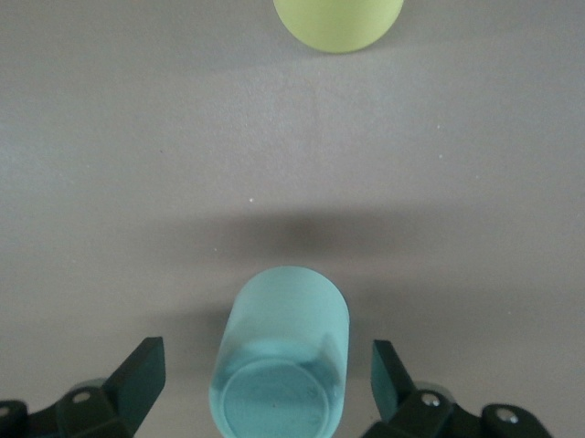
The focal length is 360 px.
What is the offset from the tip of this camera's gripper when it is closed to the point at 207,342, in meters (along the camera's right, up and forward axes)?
(-0.045, -0.019, 0.063)

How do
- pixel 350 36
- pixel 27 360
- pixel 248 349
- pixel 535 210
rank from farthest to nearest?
pixel 27 360
pixel 535 210
pixel 350 36
pixel 248 349

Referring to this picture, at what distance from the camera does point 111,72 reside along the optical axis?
8.15 inches

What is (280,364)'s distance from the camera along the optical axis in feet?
0.455

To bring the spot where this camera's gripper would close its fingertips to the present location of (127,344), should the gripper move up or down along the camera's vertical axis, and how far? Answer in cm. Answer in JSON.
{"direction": "down", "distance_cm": 2.1}

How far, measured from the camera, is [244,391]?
5.54 inches

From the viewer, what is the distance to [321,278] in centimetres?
21.3

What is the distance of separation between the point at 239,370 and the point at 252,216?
0.097 metres

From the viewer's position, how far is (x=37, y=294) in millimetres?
227

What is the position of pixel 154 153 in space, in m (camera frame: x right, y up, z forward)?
(-0.085, 0.040, 0.212)

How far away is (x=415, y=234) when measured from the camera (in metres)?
0.212

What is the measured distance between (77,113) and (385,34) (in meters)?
0.187

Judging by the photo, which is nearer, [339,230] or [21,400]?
[339,230]

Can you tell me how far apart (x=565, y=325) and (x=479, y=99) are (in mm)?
147

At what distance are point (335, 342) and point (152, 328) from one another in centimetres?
12.9

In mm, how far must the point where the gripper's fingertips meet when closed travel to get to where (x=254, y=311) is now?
20

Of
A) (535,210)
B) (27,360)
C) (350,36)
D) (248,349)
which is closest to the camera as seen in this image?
(248,349)

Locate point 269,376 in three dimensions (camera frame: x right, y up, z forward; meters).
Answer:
(-0.010, -0.062, 0.139)

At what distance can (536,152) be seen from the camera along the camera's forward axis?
202 millimetres

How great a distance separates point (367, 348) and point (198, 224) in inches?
5.15

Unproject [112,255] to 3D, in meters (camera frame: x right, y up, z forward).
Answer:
(-0.114, -0.022, 0.221)

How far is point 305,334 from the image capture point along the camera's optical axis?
0.492ft

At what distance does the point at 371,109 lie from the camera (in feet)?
0.667

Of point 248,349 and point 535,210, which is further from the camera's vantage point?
point 535,210

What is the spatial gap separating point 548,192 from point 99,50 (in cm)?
27.6

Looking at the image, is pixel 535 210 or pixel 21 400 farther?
pixel 21 400

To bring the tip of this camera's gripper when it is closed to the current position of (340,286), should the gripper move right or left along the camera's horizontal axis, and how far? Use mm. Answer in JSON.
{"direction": "right", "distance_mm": 39}
